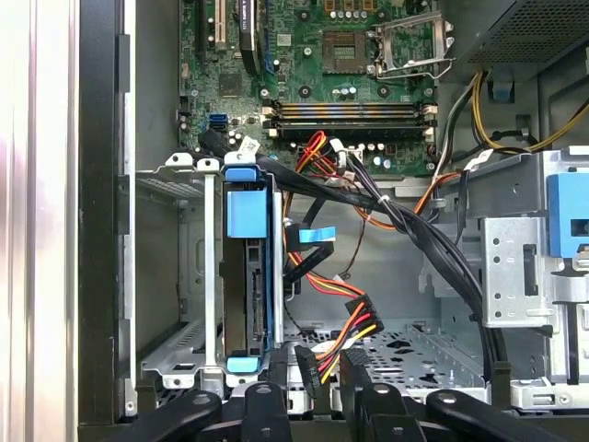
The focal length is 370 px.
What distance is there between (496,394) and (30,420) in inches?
16.27

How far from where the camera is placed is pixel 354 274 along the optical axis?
0.361m

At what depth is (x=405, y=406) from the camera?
0.103 metres

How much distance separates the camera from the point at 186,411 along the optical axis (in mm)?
100

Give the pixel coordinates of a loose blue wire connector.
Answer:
[313,235]

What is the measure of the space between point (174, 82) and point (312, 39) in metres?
0.138

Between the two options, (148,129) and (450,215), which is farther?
(450,215)

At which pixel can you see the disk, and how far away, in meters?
(249, 277), 0.209 meters

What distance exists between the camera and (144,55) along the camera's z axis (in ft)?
0.841

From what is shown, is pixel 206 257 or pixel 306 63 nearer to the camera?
pixel 206 257

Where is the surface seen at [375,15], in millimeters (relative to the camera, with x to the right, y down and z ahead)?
(81, -203, 351)

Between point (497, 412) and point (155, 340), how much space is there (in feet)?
0.754

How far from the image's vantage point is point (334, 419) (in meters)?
0.186

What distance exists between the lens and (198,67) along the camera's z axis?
0.348 meters

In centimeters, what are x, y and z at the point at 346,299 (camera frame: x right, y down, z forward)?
(5.4, 7.4, 36.1)

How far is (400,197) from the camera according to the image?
1.177ft

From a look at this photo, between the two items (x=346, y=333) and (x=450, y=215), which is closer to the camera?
(x=346, y=333)

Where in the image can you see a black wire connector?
(308, 360)

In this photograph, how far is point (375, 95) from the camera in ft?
1.146

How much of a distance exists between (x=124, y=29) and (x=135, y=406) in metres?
0.200
